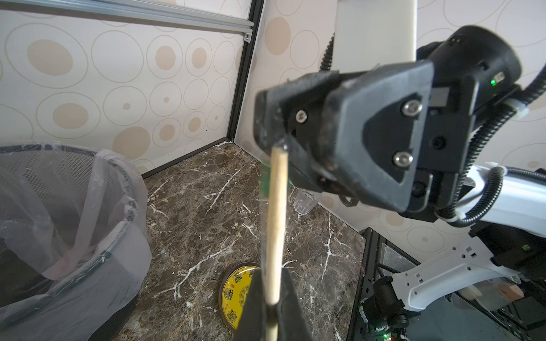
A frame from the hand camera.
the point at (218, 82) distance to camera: 71.8cm
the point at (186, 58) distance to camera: 56.0cm
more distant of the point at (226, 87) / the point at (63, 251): the point at (226, 87)
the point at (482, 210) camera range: 20.2cm
